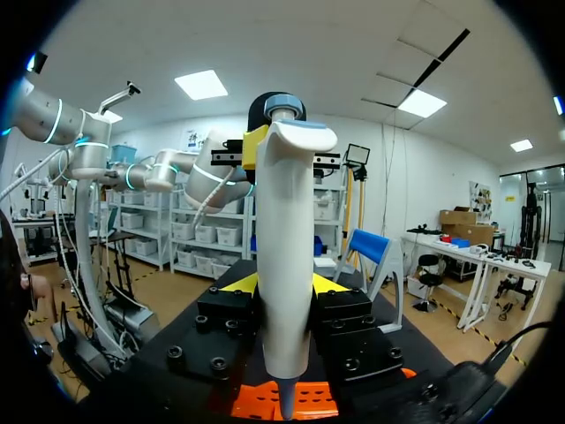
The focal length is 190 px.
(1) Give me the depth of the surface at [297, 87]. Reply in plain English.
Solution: Maybe 2.08 m.
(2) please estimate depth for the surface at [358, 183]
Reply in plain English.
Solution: Somewhere near 2.65 m.
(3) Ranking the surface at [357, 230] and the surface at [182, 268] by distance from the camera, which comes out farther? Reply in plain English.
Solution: The surface at [182, 268] is further away.
